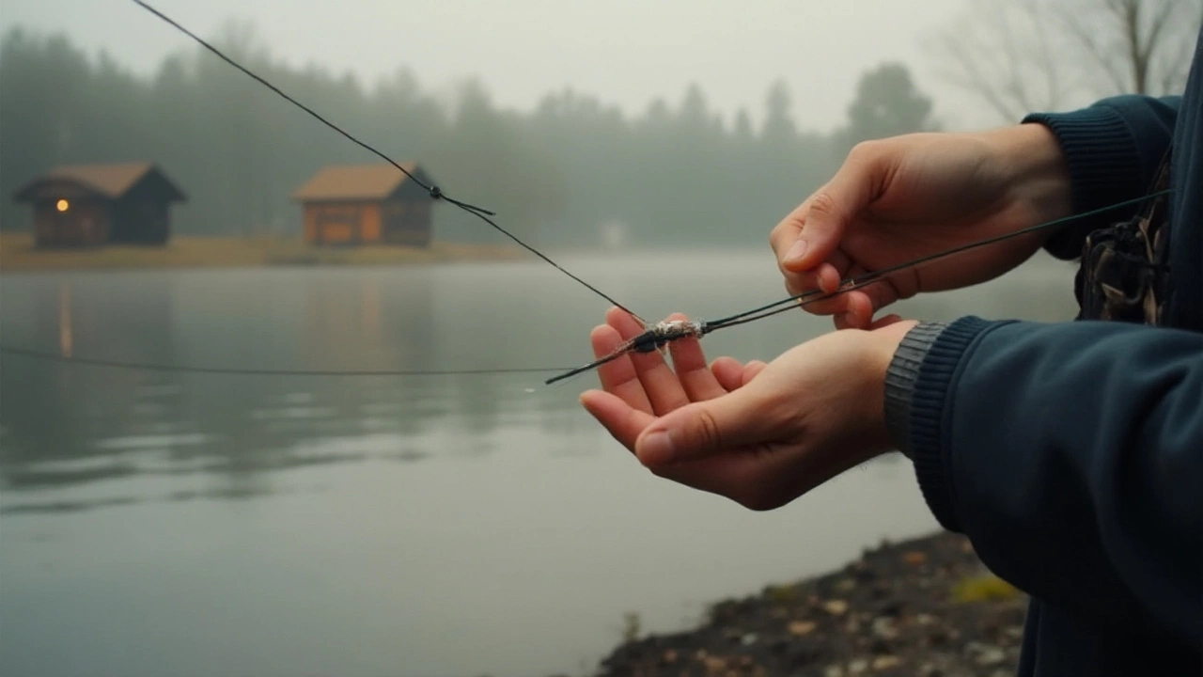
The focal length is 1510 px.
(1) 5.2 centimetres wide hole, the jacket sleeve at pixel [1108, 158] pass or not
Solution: no
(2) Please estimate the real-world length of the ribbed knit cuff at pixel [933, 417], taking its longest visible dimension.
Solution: approximately 9.5 centimetres
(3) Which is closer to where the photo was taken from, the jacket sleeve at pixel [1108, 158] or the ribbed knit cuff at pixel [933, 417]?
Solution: the ribbed knit cuff
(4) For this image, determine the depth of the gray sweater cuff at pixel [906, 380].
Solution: approximately 73.5 centimetres
